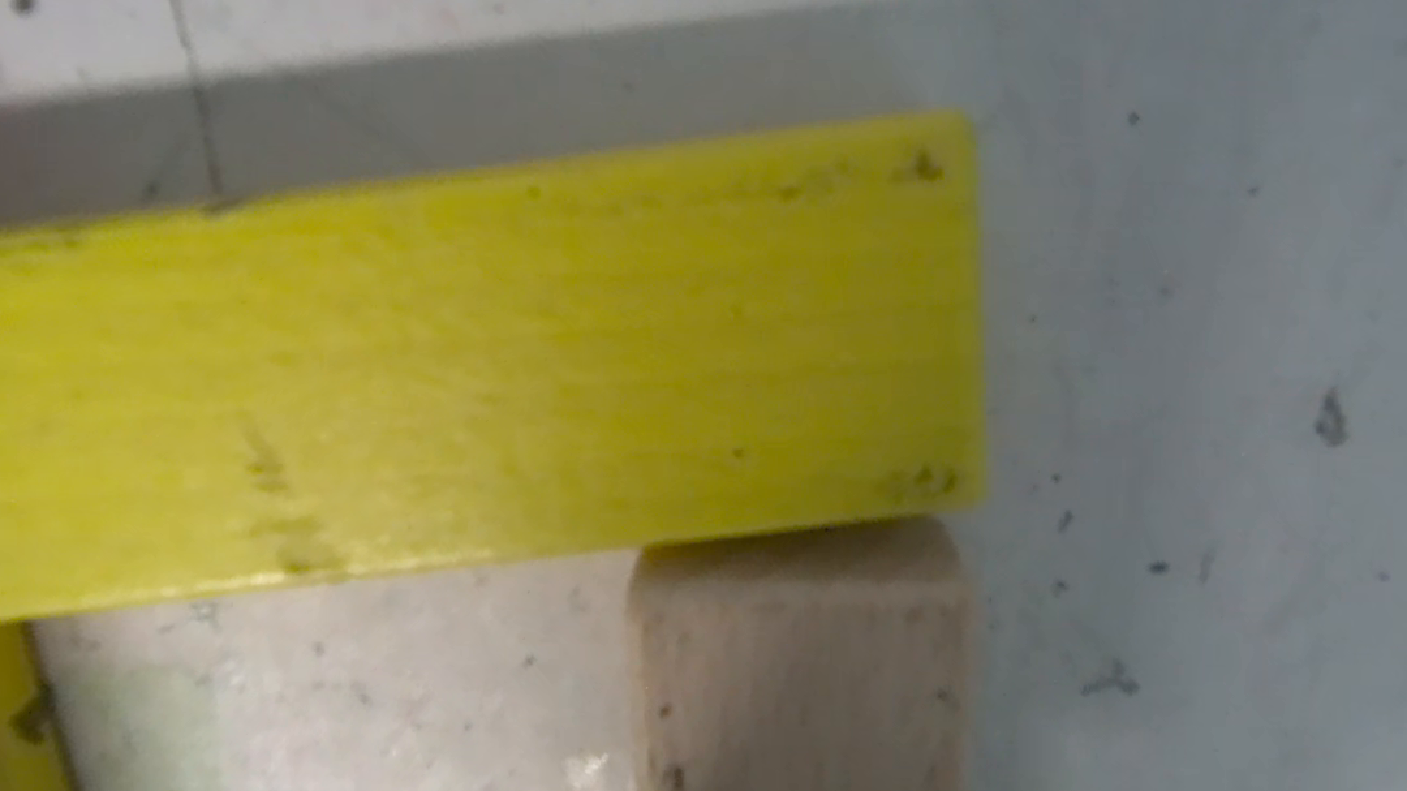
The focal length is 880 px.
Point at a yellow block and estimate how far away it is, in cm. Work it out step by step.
Pixel: (641, 347)
Edge pixels: (369, 186), (414, 568)
Apparent size = √((414 − 369)² + (568 − 186)²) = 385 px
Actual size ≈ 2.9 cm
Depth = focal length × actual size ÷ apparent size = 880 × 2.9 ÷ 385 = 6.6 cm
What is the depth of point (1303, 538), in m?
0.088
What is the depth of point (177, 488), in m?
0.071
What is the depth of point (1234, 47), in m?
0.076
